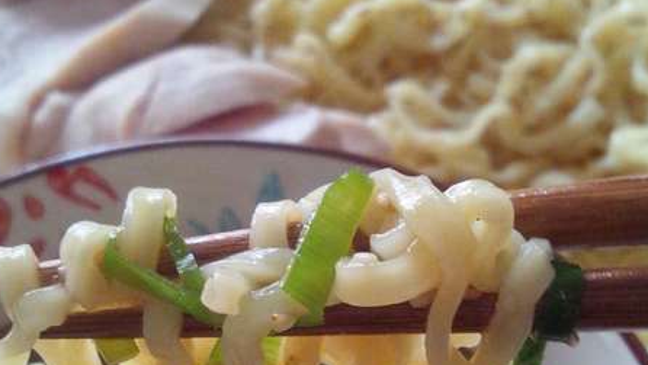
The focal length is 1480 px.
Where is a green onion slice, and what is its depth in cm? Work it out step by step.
Pixel: (327, 242)
Endpoints: (305, 319), (358, 170)
Apparent size = sqrt((358 - 305)^2 + (319 - 170)^2) = 158 px
True size ≈ 2.0 cm
Depth = focal length * true size / apparent size = 1480 * 2.0 / 158 = 18.7 cm
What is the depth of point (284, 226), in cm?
19.2
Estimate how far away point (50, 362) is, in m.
0.209
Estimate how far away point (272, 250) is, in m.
0.190
